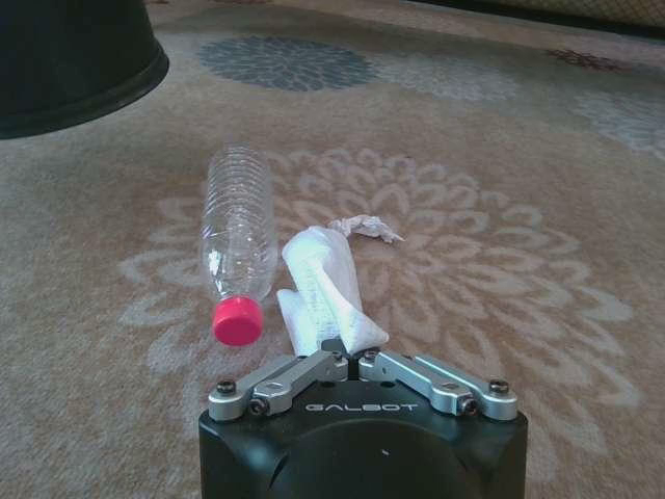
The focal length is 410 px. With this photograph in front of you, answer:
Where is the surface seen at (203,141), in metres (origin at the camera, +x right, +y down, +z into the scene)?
(-0.164, -0.145, 0.533)

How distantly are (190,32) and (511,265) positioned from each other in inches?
35.76

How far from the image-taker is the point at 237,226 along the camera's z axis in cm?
32.0

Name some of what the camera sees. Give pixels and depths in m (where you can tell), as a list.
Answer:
- clear bottle (236,234)
- crumpled white paper (323,286)
- floor (520,208): 0.486 m

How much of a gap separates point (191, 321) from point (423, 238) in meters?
0.240

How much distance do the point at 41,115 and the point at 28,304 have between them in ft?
0.478

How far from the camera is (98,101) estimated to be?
330 mm

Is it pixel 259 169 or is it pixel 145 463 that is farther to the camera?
pixel 259 169

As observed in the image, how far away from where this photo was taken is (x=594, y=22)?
1.565 m

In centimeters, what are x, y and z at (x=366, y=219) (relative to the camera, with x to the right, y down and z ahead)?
(3.8, -3.2, 40.3)

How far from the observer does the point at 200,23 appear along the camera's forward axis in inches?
40.32

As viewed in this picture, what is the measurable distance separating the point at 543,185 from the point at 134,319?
510 millimetres

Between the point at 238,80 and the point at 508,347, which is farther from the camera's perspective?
the point at 238,80

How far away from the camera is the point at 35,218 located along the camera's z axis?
38.1 centimetres

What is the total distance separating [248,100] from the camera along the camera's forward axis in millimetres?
662

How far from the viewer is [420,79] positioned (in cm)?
84.1

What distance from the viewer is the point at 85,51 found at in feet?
1.029

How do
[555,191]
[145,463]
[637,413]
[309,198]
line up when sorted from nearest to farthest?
[145,463], [637,413], [309,198], [555,191]
